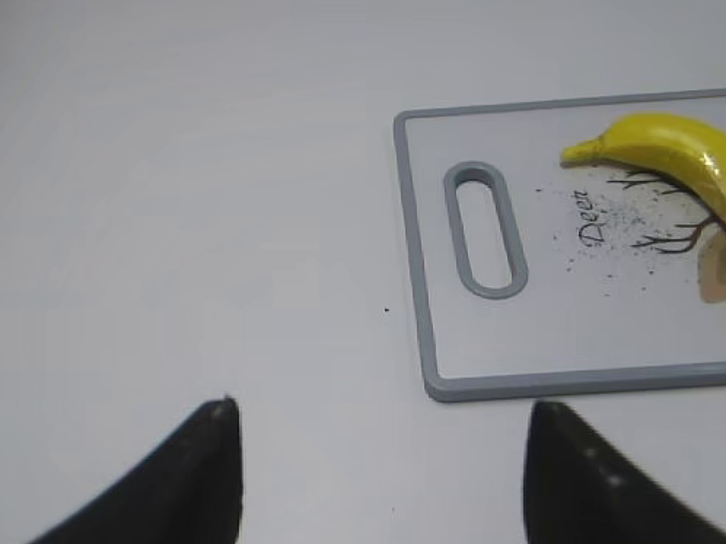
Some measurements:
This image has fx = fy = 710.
What depth would a depth sensor at the camera report for the spot at pixel <710, 257>? (Unit: inches) Answer in a sentence.
It's roughly 16.1 inches from the lens.
What depth would a depth sensor at the camera report for the spot at pixel <710, 50>? (Unit: inches) Answer in a sentence.
It's roughly 21.3 inches from the lens.
What depth would a depth sensor at the camera report for the spot at pixel <72, 525>? (Unit: inches) Answer in a sentence.
It's roughly 3.2 inches from the lens.
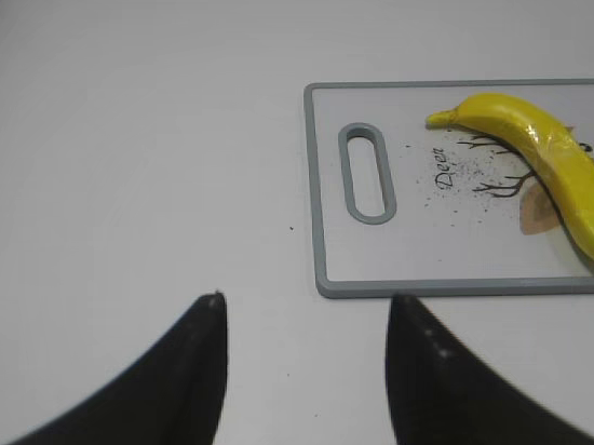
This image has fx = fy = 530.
What depth would a depth sensor at the camera report for the spot at pixel <14, 363>? (Unit: inches) Answer in a sentence.
It's roughly 13.5 inches from the lens.
What depth would a depth sensor at the camera report for the spot at pixel <145, 429>? (Unit: inches) Answer in a sentence.
It's roughly 2.8 inches from the lens.
What depth would a depth sensor at the camera report for the spot at pixel <122, 204>? (Unit: inches) Answer in a sentence.
It's roughly 16.5 inches from the lens.
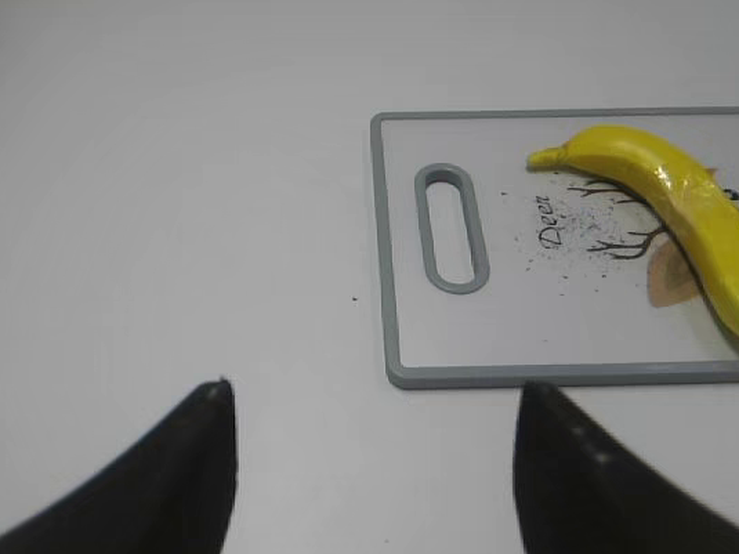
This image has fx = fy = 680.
What depth would a depth sensor at the camera report for the spot at pixel <350, 152>? (Unit: inches) Answer in a sentence.
It's roughly 19.0 inches from the lens.
What depth would a depth sensor at the camera report for the spot at pixel <61, 152>? (Unit: inches) Answer in a sentence.
It's roughly 18.8 inches from the lens.
What depth would a depth sensor at the camera report for the spot at pixel <404, 332>? (Unit: inches) Answer in a sentence.
It's roughly 15.2 inches from the lens.
